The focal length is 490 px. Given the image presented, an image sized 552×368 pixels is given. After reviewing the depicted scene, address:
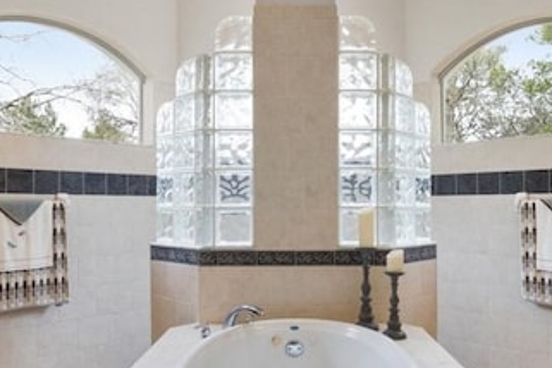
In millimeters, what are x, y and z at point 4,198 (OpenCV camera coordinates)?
(-1544, 85, 2851)

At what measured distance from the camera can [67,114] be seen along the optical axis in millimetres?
3264

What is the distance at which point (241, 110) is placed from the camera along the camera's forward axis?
253 cm

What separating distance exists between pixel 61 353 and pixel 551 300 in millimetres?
2982

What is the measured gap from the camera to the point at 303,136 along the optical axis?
8.01 ft

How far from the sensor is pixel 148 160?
11.3 ft

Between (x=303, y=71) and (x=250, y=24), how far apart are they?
0.41 metres

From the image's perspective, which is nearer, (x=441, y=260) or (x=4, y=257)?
(x=4, y=257)

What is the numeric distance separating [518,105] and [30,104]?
3153 mm

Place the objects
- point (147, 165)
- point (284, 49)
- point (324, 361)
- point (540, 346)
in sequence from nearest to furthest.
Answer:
point (324, 361) → point (284, 49) → point (540, 346) → point (147, 165)

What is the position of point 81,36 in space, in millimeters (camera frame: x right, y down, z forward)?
(-1298, -986, 3341)

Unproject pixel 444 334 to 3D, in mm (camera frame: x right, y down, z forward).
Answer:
(1168, 1040, 3286)

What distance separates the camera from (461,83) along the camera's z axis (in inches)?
134

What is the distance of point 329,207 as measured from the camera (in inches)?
96.1

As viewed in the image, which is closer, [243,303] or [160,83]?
[243,303]

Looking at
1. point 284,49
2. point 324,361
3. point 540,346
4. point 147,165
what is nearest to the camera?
point 324,361

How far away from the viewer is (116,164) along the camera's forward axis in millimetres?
3303

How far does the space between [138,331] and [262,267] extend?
1409mm

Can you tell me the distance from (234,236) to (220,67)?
0.88 metres

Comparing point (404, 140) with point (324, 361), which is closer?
point (324, 361)

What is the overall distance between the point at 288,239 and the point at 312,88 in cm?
77

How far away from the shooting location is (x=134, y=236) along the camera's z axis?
3.36 m

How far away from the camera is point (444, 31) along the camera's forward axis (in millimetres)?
3379
